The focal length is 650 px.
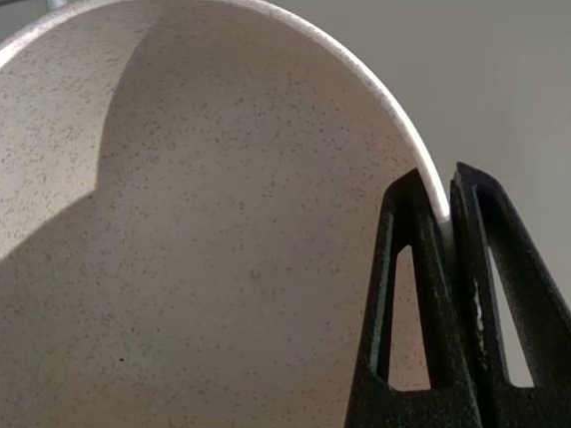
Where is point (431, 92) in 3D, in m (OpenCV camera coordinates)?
(0.065, -0.054, 0.283)

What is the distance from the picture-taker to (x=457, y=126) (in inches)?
11.09

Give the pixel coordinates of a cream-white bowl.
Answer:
[139, 273]

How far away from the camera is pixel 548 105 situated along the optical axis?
10.44 inches

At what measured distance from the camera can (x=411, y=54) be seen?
0.925 ft

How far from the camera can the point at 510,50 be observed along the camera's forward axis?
10.46 inches

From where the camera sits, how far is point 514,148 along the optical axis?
0.275 meters

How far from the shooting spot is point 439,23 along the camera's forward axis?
0.899 ft

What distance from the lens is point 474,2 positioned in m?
0.267

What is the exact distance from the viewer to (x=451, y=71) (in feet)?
0.909

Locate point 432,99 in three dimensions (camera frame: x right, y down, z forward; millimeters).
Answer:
(66, -51, 283)
